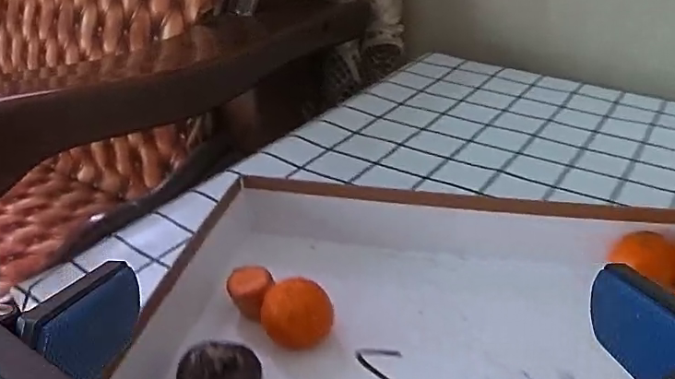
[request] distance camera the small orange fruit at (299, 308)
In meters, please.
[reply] about 0.352 meters
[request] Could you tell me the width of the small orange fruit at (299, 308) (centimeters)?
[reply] about 3.8 centimeters
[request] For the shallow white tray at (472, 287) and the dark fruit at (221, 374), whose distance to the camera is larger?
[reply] the shallow white tray
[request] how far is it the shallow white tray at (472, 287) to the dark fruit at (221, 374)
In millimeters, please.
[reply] about 168 millimeters
